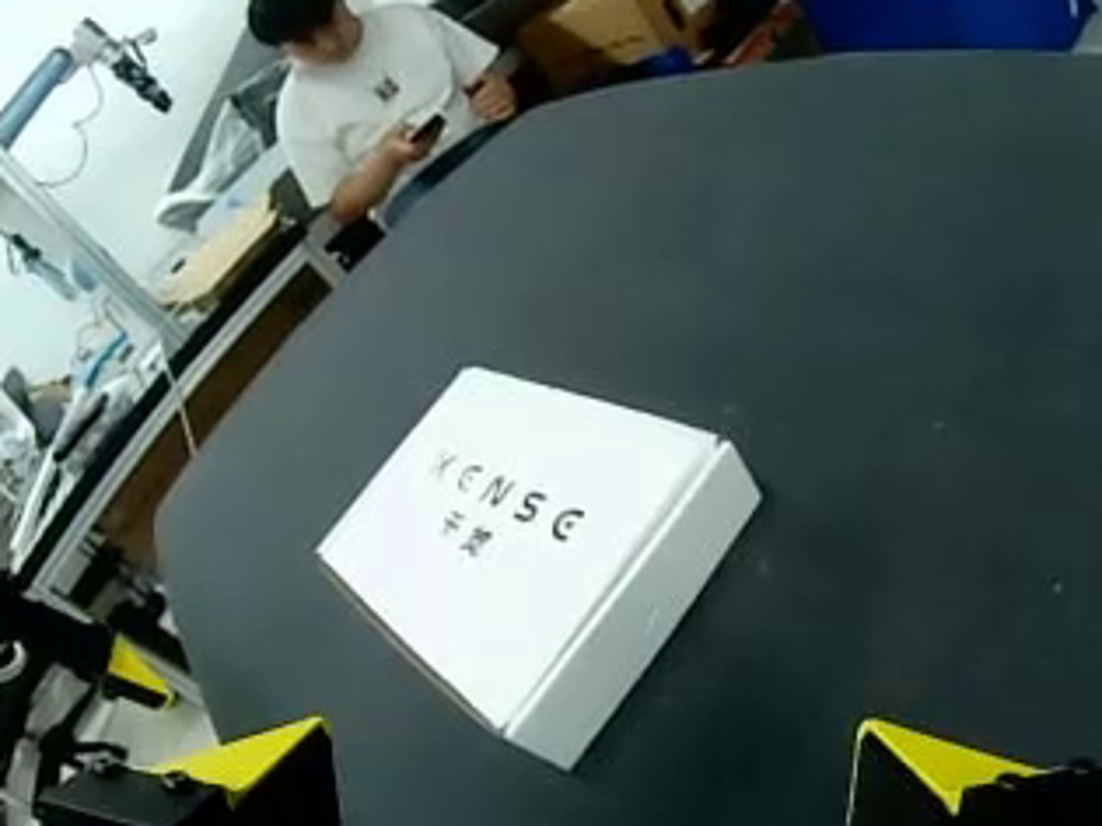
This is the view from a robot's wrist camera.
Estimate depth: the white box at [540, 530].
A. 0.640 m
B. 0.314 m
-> B.
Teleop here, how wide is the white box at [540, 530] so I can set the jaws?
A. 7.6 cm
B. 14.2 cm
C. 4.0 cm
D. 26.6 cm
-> B.
